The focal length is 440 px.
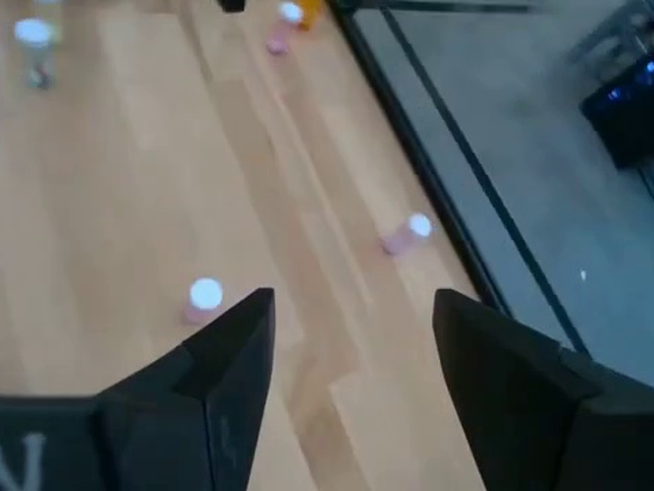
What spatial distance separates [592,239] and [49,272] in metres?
2.222

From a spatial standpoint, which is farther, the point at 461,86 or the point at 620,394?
the point at 461,86

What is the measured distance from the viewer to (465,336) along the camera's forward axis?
0.311ft

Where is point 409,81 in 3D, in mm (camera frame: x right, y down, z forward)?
(362, -727, 1969)

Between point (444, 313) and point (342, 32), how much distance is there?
0.647 metres

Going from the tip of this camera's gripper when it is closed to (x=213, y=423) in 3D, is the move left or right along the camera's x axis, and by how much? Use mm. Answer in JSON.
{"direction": "left", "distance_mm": 23}

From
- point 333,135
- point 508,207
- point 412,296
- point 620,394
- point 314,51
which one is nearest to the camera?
point 620,394

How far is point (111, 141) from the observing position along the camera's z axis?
43.5 cm

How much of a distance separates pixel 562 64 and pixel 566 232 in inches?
47.51

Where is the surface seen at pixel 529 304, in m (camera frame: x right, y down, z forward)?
(0.767, 0.225, 1.716)

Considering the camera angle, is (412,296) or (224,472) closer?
(224,472)

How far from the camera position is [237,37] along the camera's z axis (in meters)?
0.566

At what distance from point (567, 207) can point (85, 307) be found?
2.163 metres

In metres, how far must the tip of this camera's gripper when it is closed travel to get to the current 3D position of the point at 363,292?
0.385

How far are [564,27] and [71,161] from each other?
328.0 centimetres

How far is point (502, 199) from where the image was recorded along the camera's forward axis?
6.229 feet

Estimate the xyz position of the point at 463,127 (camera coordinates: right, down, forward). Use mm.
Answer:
(607, -525, 1994)

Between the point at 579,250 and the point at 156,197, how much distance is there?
6.621 feet

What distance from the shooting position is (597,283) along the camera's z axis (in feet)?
6.398

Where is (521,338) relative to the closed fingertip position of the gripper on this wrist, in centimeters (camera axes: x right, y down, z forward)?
(3.0, -0.1, -2.7)

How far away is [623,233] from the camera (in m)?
2.167

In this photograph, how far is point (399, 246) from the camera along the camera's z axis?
0.509 metres

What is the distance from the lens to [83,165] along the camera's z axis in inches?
16.28

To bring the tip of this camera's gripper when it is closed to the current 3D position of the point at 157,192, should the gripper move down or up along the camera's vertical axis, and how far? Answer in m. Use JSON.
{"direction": "up", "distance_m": 0.070}

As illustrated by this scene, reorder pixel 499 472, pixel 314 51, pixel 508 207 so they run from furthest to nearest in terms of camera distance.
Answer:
pixel 508 207 > pixel 314 51 > pixel 499 472

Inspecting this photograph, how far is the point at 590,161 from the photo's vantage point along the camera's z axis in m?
2.299
